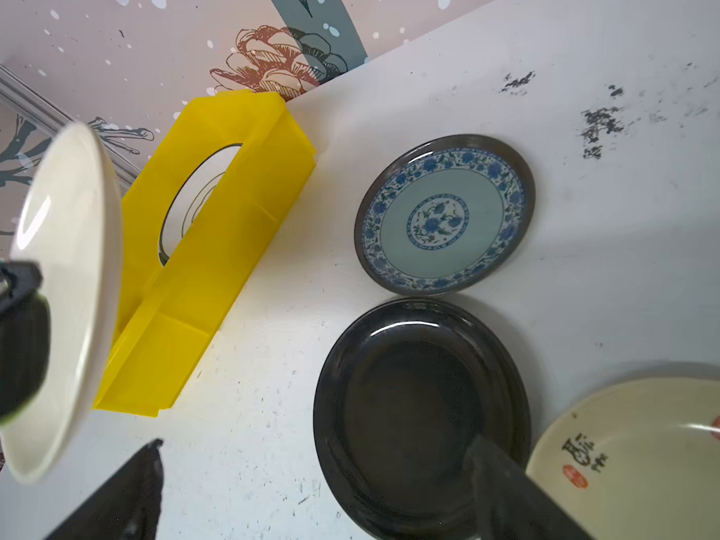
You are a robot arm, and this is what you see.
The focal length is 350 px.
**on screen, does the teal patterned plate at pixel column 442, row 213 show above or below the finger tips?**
Above

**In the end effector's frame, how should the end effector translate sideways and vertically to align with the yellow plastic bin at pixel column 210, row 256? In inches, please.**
5 left, 3 down

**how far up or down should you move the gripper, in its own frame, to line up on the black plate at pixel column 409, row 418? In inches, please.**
5 down

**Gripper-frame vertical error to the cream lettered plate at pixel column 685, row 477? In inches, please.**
3 down

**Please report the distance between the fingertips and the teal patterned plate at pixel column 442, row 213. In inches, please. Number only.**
10

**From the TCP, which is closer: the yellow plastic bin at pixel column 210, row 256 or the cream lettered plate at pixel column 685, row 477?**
cream lettered plate

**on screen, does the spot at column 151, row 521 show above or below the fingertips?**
Below

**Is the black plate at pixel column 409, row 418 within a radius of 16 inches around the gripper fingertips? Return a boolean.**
True

